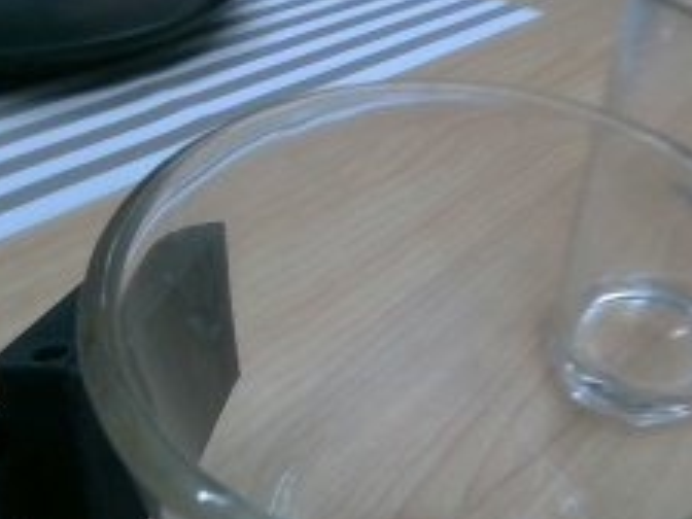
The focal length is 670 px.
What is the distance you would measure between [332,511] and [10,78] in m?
0.28

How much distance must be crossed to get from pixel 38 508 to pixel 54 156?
0.23 m

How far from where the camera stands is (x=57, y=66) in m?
0.32

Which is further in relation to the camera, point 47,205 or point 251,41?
point 251,41

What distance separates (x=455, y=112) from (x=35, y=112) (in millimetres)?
246

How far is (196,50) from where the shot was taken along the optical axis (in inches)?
13.97

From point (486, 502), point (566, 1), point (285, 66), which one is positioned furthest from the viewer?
point (566, 1)

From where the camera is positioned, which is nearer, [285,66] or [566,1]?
[285,66]

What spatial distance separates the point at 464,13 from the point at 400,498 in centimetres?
32.9

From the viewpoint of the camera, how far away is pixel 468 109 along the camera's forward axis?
117 mm

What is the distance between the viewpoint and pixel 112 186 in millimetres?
261

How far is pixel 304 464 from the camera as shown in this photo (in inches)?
5.56

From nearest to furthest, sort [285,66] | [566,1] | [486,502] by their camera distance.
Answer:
[486,502]
[285,66]
[566,1]

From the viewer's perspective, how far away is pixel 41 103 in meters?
0.31

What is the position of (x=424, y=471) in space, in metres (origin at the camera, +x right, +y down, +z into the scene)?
(0.018, 0.047, 0.149)

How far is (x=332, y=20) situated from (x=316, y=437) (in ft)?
0.99

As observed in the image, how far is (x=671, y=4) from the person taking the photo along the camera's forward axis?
0.11 metres

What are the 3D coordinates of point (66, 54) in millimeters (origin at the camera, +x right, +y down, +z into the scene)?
(-122, -91, 306)

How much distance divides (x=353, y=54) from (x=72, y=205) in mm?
170

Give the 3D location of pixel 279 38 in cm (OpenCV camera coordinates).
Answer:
(-3.5, -12.0, 36.7)

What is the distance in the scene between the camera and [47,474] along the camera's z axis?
7.4 cm

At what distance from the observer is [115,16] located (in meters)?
0.37

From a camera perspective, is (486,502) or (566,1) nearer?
(486,502)
